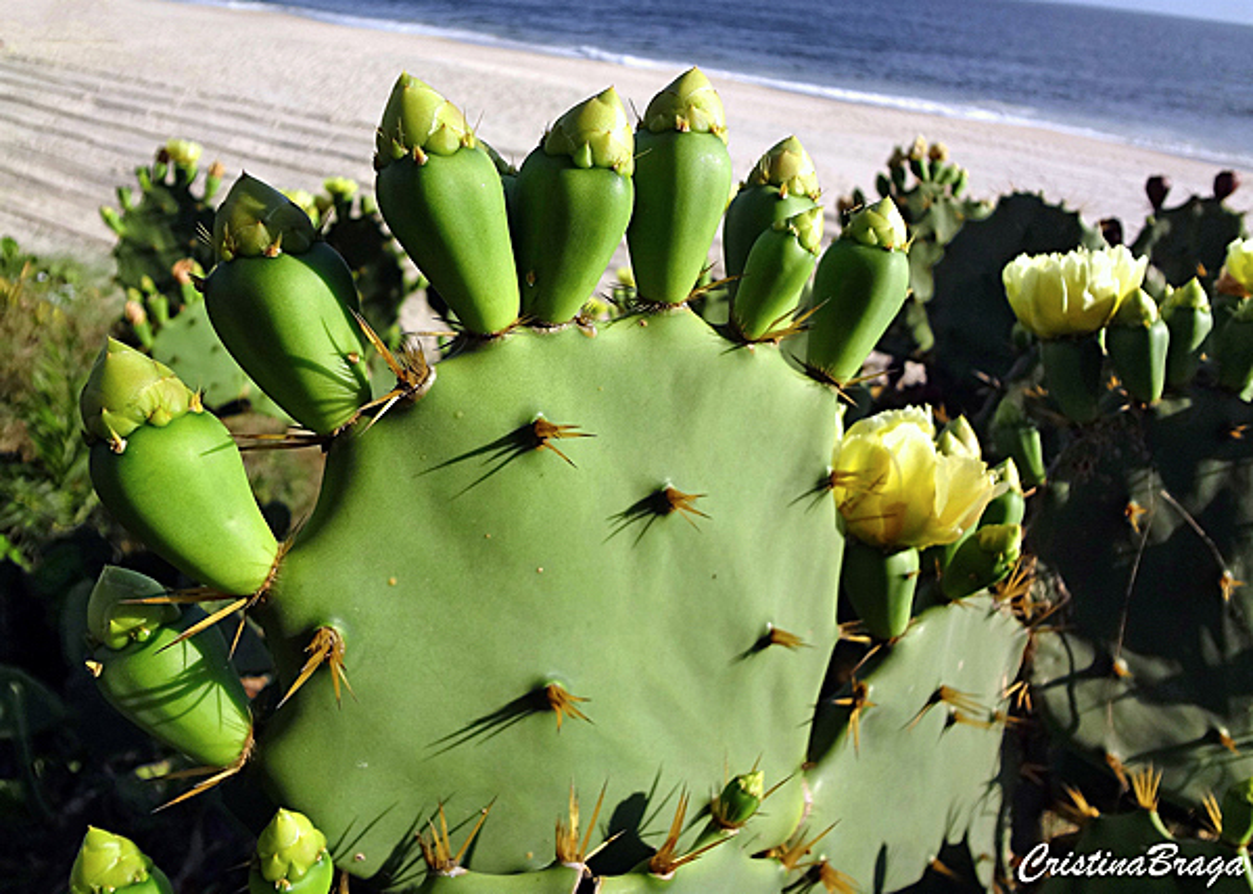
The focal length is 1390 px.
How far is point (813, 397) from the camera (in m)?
0.467
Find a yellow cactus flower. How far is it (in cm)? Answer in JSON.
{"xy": [907, 483], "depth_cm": 45.0}
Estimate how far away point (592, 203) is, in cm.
39.5
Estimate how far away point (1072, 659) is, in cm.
62.8
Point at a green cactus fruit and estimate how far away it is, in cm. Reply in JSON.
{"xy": [447, 205], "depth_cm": 38.0}
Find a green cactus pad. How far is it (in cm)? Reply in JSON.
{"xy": [558, 596], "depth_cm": 41.8}
